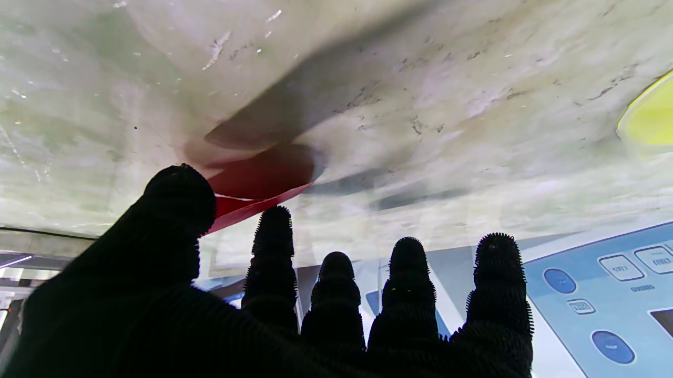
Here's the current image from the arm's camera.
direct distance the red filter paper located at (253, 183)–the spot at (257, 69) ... 9 cm
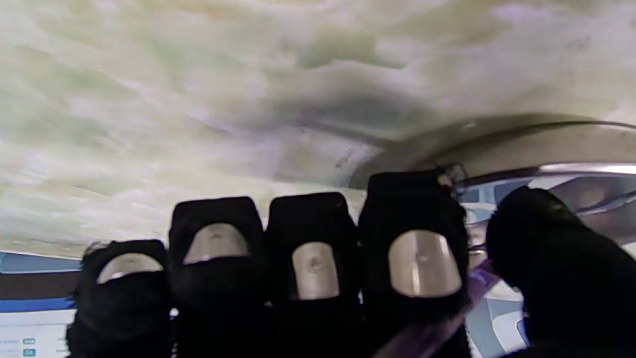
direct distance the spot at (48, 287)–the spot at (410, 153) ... 48 cm
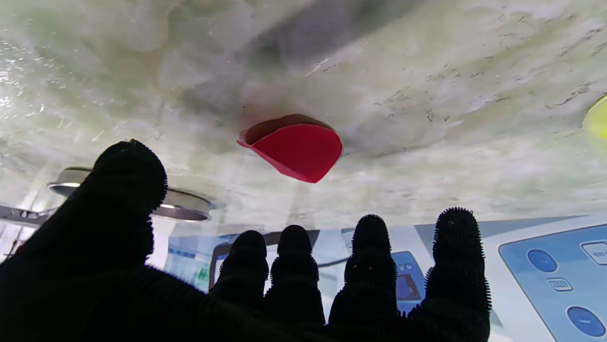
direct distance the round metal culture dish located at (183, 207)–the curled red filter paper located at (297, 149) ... 23 cm
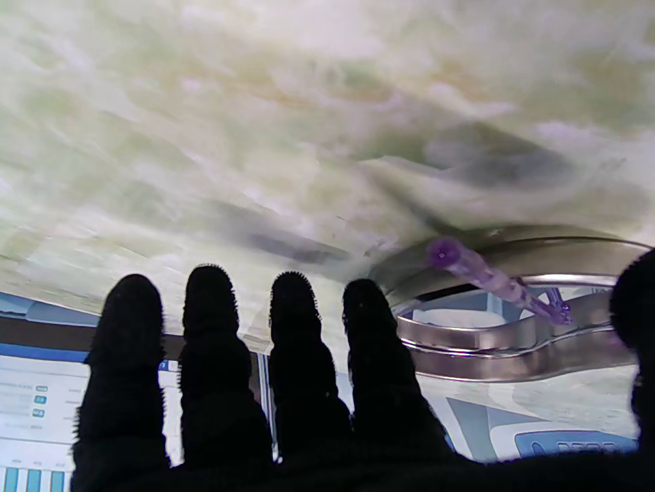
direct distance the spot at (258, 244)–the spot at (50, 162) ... 9 cm
